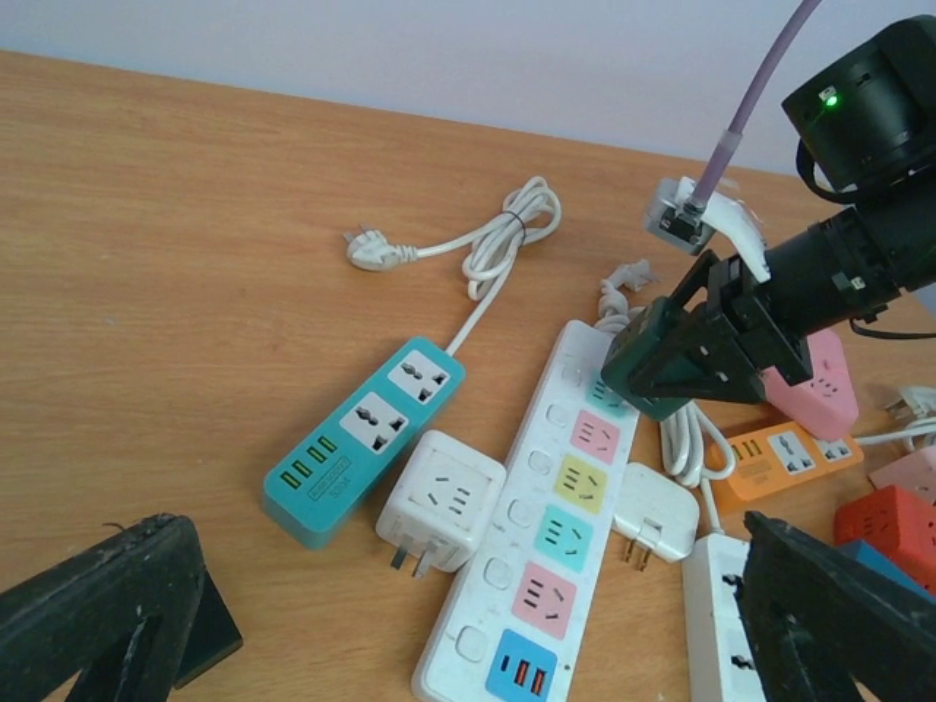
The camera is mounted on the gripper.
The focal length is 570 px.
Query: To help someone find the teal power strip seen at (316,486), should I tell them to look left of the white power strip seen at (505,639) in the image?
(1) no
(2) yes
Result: 2
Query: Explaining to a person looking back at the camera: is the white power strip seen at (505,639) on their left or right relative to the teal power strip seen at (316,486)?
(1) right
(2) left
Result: 2
